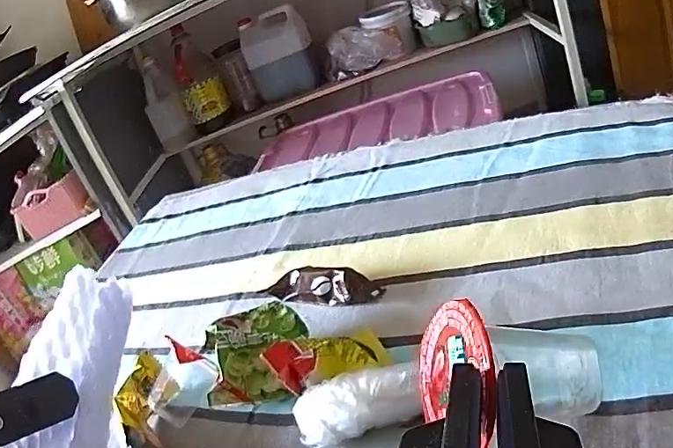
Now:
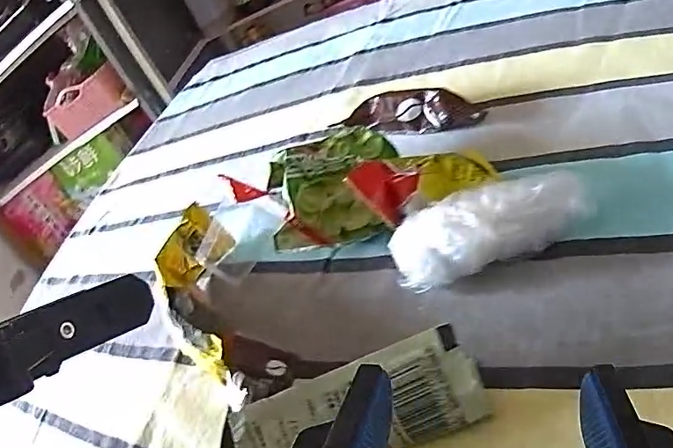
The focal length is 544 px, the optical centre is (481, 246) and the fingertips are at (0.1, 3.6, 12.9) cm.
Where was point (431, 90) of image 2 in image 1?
[339, 269]
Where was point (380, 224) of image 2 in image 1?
[287, 390]
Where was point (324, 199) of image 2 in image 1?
[247, 366]
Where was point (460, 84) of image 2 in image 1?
[366, 260]
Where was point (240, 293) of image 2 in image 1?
[182, 435]
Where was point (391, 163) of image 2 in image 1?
[297, 344]
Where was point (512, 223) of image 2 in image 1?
[382, 401]
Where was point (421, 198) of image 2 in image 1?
[317, 376]
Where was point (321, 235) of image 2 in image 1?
[244, 395]
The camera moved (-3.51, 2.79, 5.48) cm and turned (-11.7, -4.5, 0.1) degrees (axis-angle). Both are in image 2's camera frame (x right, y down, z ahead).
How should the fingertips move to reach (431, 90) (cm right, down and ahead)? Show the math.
Same point in image 1: (339, 269)
Lens distortion: too large to triangulate
Estimated depth ≈ 26.6 cm
Right of the camera ≈ -2.5 cm
Down from the camera ≈ -7.9 cm
Offset = (right, down, depth) - fingertips = (-2.5, -7.9, 26.6) - (0.1, 3.6, 12.9) = (-2.6, -11.5, 13.7) cm
If I closed now, would that point be between the fingertips? no
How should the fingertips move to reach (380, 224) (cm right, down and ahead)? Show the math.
Same point in image 1: (287, 390)
Lens distortion: too large to triangulate
Estimated depth ≈ 22.7 cm
Right of the camera = (x - centre x) × depth / focal length = (380 - 481) × 22.7 / 544 = -4.2 cm
Down from the camera = (y - centre y) × depth / focal length = (224 - 246) × 22.7 / 544 = -0.9 cm
Offset = (right, down, depth) - fingertips = (-4.2, -0.9, 22.7) - (0.1, 3.6, 12.9) = (-4.3, -4.5, 9.8) cm
If I closed now, would that point be between the fingertips? no
